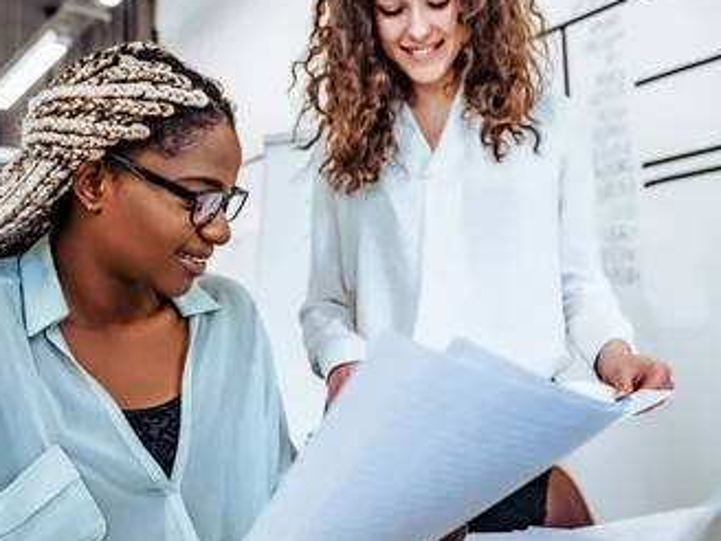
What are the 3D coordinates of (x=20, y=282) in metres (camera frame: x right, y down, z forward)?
(-0.40, 0.01, 1.06)

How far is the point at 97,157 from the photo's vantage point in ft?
3.50

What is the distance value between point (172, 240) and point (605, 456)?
1990mm

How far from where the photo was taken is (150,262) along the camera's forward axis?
1097 mm

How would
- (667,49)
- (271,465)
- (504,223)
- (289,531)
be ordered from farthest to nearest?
(667,49), (504,223), (271,465), (289,531)

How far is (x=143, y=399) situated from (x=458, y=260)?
28.5 inches

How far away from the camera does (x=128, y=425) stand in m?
1.03

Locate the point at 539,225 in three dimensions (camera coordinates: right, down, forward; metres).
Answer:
(0.32, -0.08, 1.65)

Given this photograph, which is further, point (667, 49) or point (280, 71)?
point (280, 71)

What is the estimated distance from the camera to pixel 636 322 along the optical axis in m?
2.64

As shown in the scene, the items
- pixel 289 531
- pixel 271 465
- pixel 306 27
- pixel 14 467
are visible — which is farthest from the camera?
pixel 306 27

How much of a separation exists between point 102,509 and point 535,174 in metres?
0.98

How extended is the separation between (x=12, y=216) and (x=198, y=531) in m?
0.44

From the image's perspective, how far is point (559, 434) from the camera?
0.59 m

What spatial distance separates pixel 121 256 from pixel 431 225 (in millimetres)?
701

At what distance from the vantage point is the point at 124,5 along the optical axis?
5.73 metres

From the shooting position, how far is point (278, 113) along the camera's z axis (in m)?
4.39

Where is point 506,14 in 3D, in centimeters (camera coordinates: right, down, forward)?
(27, -47, 172)

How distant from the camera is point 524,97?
1.66 meters

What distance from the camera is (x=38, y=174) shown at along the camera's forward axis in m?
1.07

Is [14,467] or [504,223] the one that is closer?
[14,467]

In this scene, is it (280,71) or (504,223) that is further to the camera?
(280,71)

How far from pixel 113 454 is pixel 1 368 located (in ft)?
0.51
